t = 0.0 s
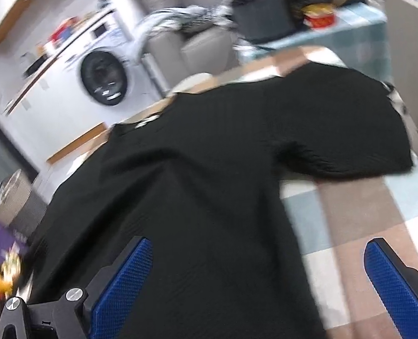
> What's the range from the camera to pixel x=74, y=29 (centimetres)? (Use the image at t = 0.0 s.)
It's about 160.7 cm away.
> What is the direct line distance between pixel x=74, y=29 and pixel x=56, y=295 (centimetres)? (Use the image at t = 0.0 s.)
~203.5 cm
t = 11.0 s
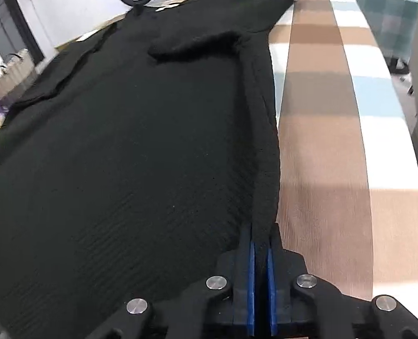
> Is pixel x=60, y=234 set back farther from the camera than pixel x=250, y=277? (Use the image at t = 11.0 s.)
yes
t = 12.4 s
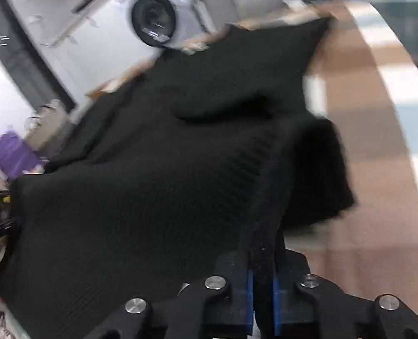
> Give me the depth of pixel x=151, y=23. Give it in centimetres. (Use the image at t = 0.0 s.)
About 132.4 cm from the camera.
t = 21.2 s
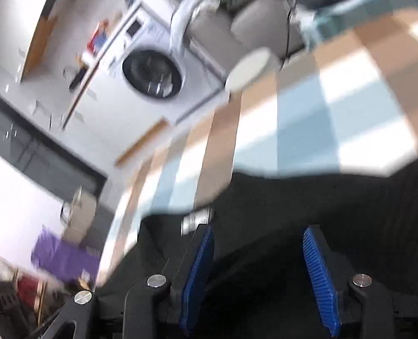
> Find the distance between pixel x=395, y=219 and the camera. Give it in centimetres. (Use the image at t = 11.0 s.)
Looks like 11.5 cm.
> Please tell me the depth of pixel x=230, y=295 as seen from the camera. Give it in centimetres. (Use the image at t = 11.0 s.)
It's roughly 7.7 cm from the lens.
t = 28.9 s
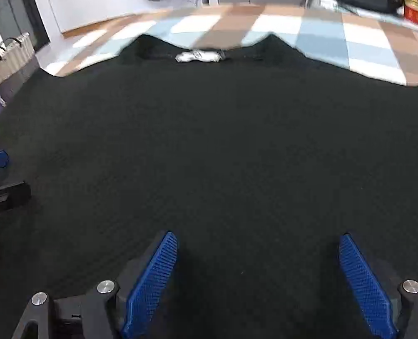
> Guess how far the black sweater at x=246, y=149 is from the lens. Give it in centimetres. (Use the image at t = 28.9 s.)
I'd estimate 15.7 cm.
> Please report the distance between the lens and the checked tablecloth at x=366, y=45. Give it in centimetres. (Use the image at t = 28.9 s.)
Its depth is about 24.6 cm.
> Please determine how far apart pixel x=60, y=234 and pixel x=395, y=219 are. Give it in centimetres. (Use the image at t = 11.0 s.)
approx 23.8 cm
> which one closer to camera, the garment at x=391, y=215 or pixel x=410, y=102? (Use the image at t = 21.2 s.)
The garment at x=391, y=215, it seems.
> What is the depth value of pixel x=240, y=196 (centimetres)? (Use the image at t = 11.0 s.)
Roughly 15.1 cm.
